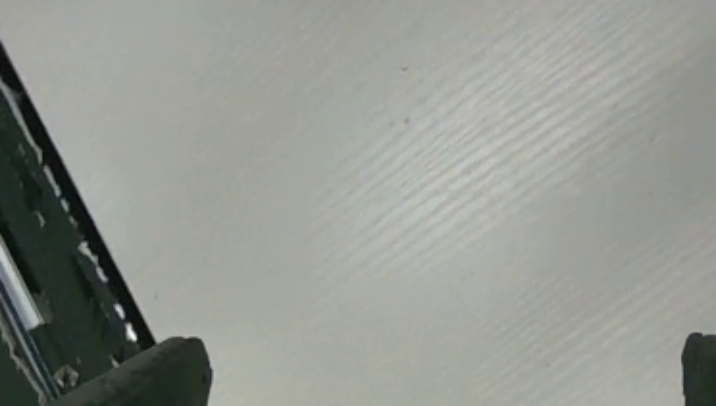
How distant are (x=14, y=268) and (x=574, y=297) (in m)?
0.291

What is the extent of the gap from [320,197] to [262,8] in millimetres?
87

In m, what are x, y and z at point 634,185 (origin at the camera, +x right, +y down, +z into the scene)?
(0.098, -0.006, 0.286)

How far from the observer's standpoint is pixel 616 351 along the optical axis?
0.286 m

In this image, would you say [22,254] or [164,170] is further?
[22,254]

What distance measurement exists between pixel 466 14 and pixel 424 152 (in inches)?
2.18

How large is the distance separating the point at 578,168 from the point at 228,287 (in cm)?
16.5

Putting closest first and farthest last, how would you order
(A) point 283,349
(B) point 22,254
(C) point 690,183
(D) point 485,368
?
(C) point 690,183 < (D) point 485,368 < (A) point 283,349 < (B) point 22,254

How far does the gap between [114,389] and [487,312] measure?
214mm

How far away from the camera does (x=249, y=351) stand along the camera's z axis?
367mm

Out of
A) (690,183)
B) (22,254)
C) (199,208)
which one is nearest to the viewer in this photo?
(690,183)

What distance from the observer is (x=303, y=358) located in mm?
353

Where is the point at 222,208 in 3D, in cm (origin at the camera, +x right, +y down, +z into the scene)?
(-5.9, 0.3, 37.8)

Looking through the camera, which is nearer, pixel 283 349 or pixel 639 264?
pixel 639 264

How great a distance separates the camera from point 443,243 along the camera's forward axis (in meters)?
0.323

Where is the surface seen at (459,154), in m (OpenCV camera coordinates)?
(0.040, -0.018, 0.321)

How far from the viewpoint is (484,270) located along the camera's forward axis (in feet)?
1.028

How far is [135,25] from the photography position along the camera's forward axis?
0.407 metres

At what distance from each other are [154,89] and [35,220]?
9.8 cm

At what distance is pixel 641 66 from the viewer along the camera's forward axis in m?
0.287

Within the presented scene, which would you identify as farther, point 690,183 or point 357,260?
point 357,260

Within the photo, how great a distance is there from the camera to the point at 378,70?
34.1 centimetres

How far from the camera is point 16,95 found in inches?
17.63
